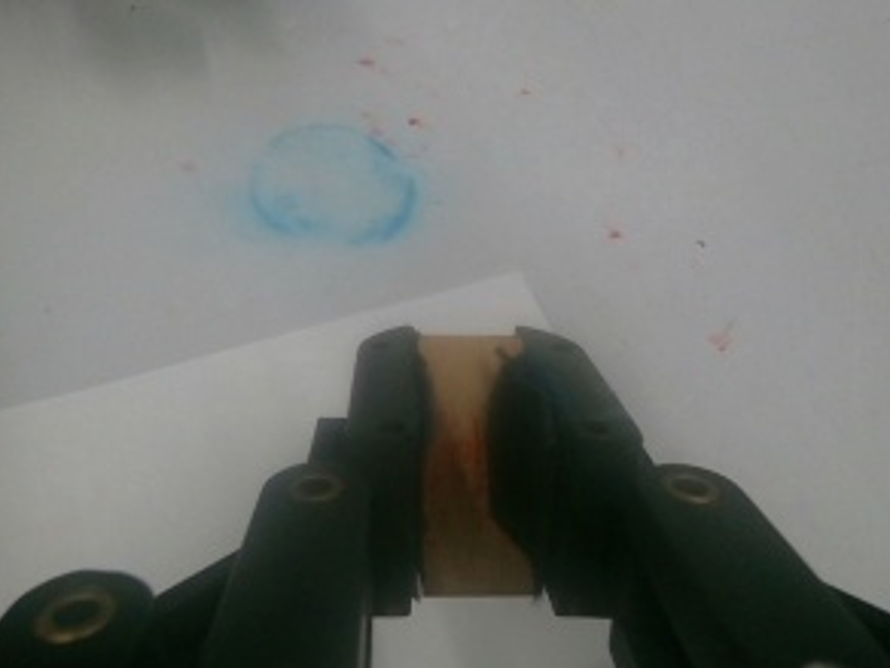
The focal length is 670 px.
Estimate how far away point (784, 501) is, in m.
0.169
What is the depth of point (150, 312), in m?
0.172
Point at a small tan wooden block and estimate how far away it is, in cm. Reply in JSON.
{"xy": [464, 459], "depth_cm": 9.6}
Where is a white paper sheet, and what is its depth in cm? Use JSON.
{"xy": [163, 443], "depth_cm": 15.8}
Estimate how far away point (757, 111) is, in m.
0.229
